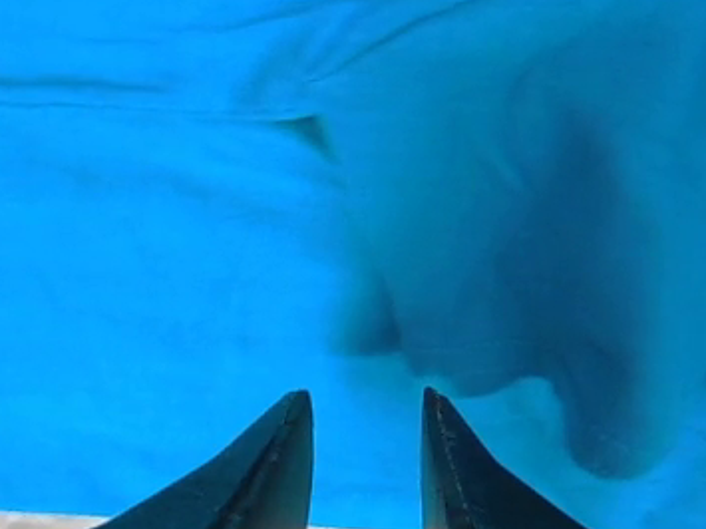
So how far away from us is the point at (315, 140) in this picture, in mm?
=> roughly 135mm
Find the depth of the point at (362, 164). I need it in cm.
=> roughly 13.5cm
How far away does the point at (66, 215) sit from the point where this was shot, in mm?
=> roughly 153mm
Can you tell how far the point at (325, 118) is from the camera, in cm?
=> roughly 13.2cm
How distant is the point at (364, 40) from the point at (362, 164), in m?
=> roughly 0.020m
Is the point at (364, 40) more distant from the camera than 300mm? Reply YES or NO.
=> NO
